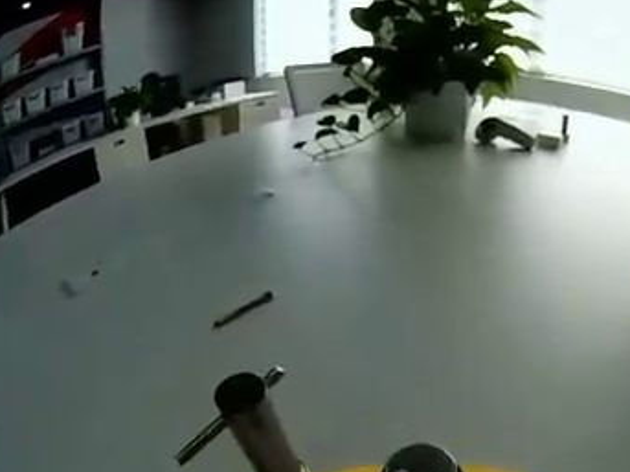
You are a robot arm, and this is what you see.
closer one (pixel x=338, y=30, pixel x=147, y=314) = pixel x=147, y=314
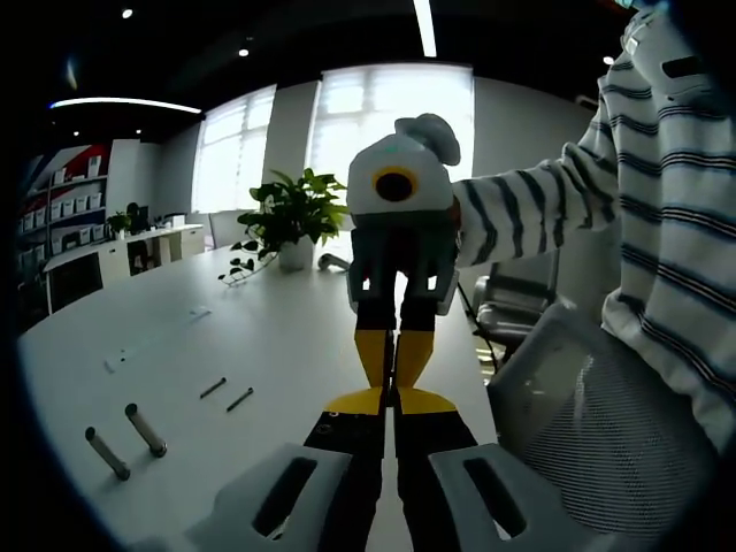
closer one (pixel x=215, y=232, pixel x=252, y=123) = pixel x=215, y=232
